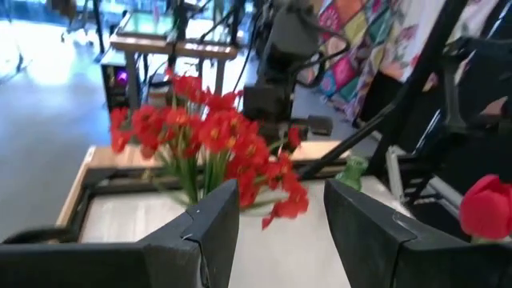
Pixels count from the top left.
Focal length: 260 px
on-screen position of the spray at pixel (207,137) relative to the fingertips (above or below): Above.
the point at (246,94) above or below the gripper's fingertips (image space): Above.
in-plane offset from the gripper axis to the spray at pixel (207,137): Left 2.4 in, down 0.9 in.
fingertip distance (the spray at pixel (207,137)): 6.1 in.
